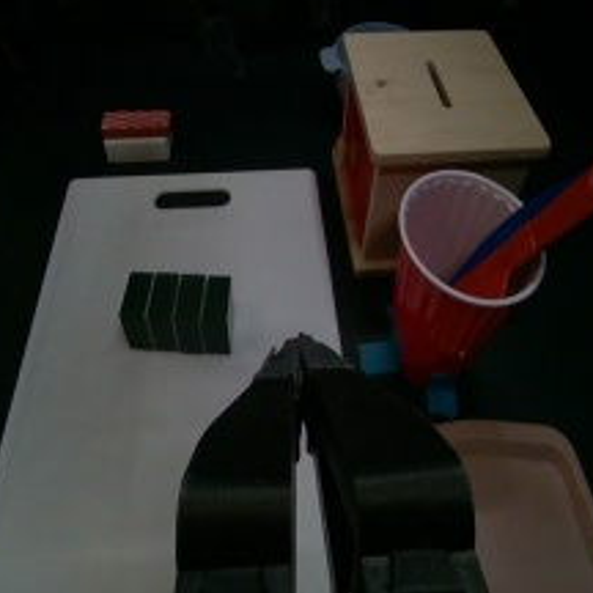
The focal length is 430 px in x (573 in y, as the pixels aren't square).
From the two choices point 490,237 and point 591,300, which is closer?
point 490,237

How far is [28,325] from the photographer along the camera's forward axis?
384 mm

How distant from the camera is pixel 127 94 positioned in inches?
23.20

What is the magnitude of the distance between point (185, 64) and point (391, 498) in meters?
0.659

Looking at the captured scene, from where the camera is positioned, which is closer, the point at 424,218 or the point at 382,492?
the point at 382,492

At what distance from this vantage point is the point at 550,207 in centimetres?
27.2

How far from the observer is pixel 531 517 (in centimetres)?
31.9

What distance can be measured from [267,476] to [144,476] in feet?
0.911

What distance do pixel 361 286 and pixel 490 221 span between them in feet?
0.425

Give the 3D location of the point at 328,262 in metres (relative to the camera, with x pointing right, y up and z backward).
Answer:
(0.032, 0.026, -0.442)

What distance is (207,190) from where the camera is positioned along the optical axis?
0.491 m

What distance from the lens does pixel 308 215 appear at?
47.6 cm

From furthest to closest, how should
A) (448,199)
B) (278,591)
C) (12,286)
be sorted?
(12,286), (448,199), (278,591)

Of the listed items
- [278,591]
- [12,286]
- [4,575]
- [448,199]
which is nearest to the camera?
[278,591]

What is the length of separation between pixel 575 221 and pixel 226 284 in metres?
0.250

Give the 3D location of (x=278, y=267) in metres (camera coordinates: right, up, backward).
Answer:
(-0.018, 0.022, -0.435)

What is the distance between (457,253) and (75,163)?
435 mm

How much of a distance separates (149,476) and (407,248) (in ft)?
0.743

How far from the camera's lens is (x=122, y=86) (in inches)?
23.62

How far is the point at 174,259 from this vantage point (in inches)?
17.04

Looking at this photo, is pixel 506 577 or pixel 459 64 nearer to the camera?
pixel 506 577

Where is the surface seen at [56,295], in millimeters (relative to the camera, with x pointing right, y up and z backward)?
(-230, 1, -402)

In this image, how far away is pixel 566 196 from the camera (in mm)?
263
